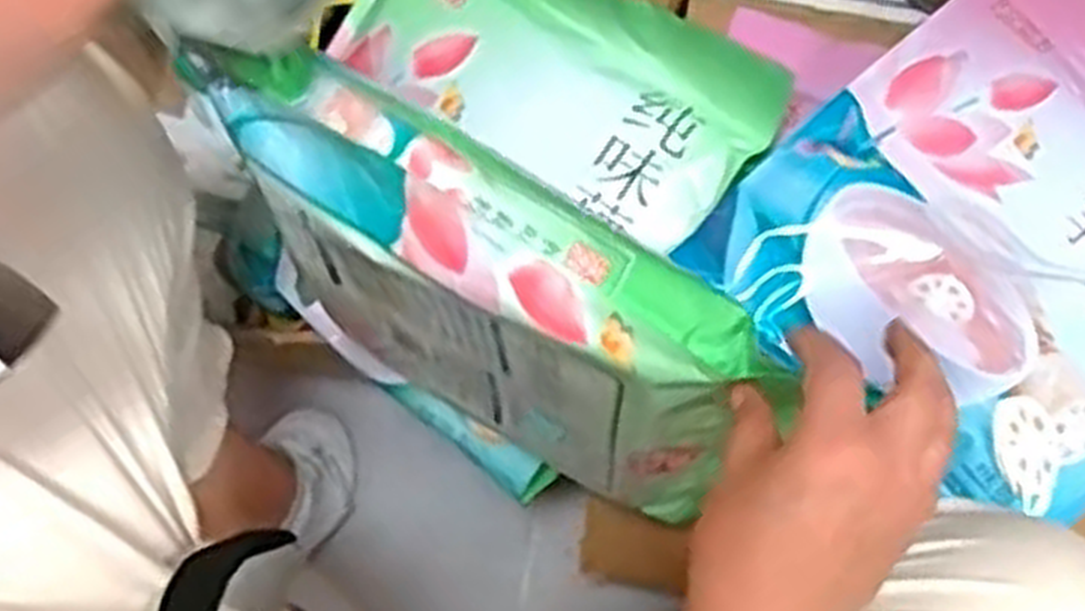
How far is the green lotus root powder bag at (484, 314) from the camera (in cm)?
61.9
